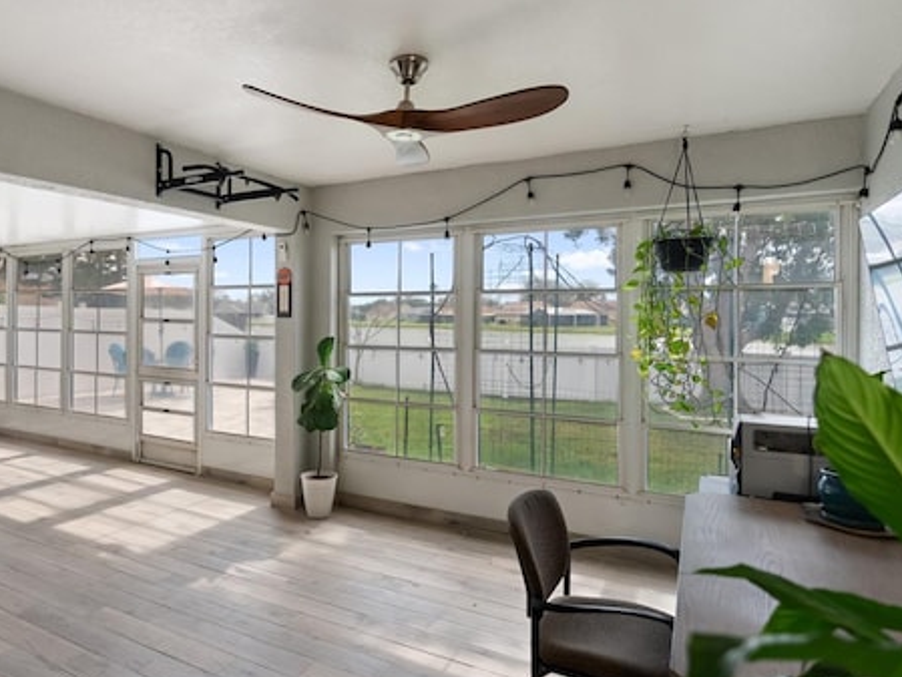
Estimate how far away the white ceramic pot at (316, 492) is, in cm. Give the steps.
Edges: (318, 471), (318, 519)
Actual size ≈ 35.3 cm
Apparent size = 519 - 471 = 48 px
Focal length ≈ 600 px
Distance = focal length × actual size / apparent size = 600 × 35.3 / 48 = 441.2 cm
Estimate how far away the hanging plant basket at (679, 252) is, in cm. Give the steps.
Edges: (653, 247), (712, 245)
Actual size ≈ 30.5 cm
Apparent size = √((712 - 653)² + (247 - 245)²) = 59 px
Distance = focal length × actual size / apparent size = 600 × 30.5 / 59 = 310.2 cm
